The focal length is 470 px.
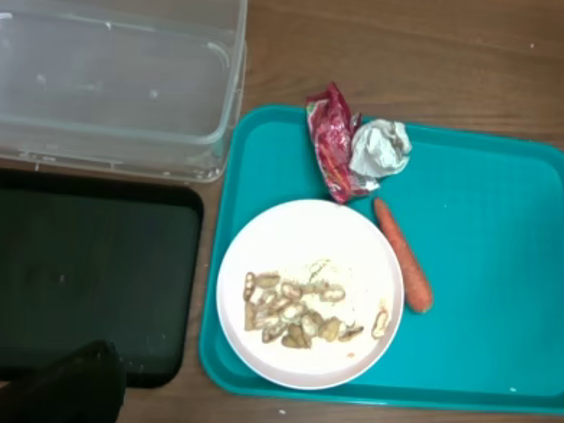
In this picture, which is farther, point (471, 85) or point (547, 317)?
point (471, 85)

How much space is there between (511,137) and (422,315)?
25.2 cm

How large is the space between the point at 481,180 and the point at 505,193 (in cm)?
3.3

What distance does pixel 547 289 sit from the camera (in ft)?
1.617

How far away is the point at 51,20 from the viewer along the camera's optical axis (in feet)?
1.847

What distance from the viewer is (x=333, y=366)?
46.1 centimetres

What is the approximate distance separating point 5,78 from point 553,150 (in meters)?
0.629

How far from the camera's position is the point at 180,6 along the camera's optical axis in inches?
20.43

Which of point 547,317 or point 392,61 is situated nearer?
point 547,317

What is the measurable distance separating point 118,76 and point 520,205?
19.04 inches

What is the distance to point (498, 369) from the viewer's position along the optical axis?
1.544 ft

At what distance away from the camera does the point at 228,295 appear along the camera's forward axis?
0.474 m

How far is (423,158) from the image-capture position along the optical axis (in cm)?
53.1

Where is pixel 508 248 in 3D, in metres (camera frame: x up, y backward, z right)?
(-0.042, -0.505, 0.259)

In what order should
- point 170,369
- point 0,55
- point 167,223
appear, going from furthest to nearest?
point 0,55, point 167,223, point 170,369

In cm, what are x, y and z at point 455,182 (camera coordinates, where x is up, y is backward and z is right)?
(3.4, -52.4, 20.3)

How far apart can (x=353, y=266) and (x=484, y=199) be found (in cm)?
17.9

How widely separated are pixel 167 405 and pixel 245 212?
200mm

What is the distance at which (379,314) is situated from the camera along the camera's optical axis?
47.1 cm

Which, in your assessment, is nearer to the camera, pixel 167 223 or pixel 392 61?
pixel 167 223

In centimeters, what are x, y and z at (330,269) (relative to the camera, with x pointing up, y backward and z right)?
(-6.0, -48.4, 5.1)

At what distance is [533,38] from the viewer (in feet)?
1.924

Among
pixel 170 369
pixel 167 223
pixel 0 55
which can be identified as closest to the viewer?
pixel 170 369
